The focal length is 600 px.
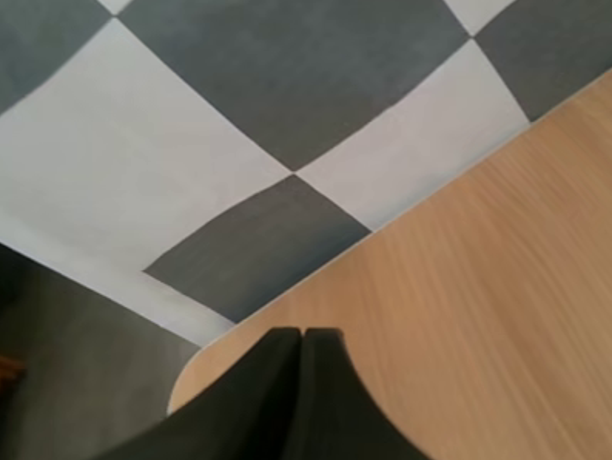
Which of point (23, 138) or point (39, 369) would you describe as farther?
point (39, 369)

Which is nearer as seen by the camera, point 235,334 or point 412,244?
point 412,244

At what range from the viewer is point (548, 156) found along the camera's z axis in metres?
0.41

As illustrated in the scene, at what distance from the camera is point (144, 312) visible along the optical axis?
0.54 metres

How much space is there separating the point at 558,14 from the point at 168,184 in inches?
11.53

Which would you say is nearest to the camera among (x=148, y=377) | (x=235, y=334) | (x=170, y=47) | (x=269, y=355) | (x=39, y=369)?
(x=269, y=355)

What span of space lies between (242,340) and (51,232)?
176 mm

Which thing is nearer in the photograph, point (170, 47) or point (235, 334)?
point (170, 47)

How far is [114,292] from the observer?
0.51 metres

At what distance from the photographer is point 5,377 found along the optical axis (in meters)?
2.63

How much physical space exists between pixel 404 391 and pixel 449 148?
0.18 m

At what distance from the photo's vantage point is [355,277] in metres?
0.47

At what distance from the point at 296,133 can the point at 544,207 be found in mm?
175

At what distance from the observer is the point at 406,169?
44.8cm

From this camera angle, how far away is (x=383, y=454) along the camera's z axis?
7.1 cm

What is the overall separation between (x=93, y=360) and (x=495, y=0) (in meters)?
2.24

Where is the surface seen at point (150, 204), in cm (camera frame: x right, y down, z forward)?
(-11.1, -1.9, 44.7)

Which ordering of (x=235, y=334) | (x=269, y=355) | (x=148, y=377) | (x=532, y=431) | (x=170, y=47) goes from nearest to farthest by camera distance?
(x=269, y=355), (x=532, y=431), (x=170, y=47), (x=235, y=334), (x=148, y=377)

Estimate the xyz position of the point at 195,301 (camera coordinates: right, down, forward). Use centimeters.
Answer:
(-9.4, 6.1, 53.1)

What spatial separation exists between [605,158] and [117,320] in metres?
2.18

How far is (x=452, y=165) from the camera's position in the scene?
0.45 meters

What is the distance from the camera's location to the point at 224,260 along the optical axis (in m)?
0.50

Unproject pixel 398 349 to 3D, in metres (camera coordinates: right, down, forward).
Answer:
(0.064, 0.081, 0.411)
